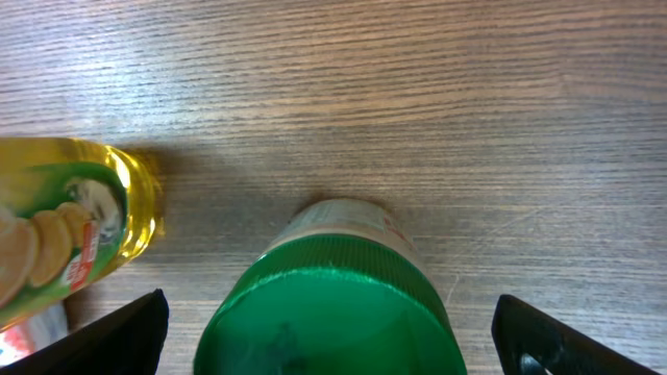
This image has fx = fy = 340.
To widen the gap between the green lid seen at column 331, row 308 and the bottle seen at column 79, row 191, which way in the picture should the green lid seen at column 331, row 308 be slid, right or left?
right
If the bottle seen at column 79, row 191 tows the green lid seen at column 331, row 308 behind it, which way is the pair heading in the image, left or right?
left
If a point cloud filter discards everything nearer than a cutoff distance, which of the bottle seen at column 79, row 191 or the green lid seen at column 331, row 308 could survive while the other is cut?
the bottle
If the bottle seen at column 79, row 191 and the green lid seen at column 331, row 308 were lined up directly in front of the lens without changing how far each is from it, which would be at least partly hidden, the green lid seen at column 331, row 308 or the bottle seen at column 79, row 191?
the bottle
